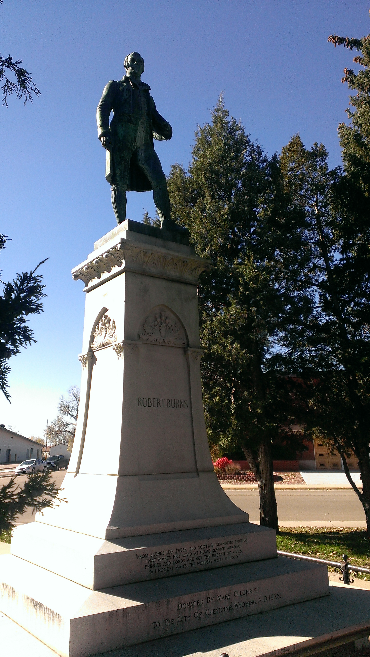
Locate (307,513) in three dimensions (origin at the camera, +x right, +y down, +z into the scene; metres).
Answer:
(4.69, 7.09, 18.09)

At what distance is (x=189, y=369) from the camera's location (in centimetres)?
612

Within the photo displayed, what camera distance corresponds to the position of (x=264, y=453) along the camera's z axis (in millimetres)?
13836

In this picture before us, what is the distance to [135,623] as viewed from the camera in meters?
3.94

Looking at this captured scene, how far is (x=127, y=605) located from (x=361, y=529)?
12660mm

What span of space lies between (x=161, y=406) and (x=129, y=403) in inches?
18.3

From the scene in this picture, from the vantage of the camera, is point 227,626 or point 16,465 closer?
point 227,626

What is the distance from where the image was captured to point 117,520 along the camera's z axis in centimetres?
473

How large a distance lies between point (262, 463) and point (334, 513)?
21.0 ft

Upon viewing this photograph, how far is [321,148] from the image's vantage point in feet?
52.2

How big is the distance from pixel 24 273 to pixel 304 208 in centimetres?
1309

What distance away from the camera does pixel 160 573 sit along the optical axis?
4.59 metres

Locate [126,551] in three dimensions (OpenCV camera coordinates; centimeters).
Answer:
(-55, 208, 442)

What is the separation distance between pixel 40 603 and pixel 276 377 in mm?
9944

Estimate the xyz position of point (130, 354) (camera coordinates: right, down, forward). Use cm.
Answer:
(-64, 31, 555)

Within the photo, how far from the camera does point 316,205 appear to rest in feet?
50.0

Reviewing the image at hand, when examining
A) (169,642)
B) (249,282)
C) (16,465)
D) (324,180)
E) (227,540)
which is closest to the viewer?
(169,642)

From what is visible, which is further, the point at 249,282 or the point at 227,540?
the point at 249,282

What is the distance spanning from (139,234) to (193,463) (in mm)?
2956

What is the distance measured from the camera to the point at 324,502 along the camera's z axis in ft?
70.2

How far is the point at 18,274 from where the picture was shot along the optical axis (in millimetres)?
3969

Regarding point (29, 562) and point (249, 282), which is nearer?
point (29, 562)

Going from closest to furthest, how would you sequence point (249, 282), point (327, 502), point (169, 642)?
1. point (169, 642)
2. point (249, 282)
3. point (327, 502)
